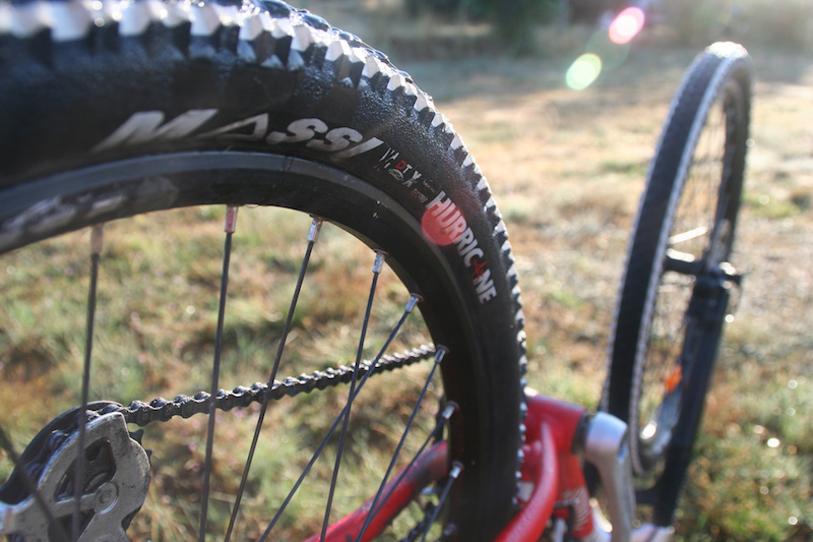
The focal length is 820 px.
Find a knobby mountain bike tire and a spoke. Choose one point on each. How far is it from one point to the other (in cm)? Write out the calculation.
Knobby mountain bike tire: at (680, 271), depth ≈ 98.7 cm
Spoke: at (216, 373), depth ≈ 55.7 cm
Gap in the image plane ≈ 46.1 cm
Depth gap = 98.7 - 55.7 = 43.0 cm
Straight-line distance = √(gap in the image plane² + depth gap²) = √(46.1² + 43.0²) = 63.0 cm
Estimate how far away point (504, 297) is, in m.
0.661
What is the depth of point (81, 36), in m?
0.418
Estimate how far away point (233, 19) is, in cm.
45.9
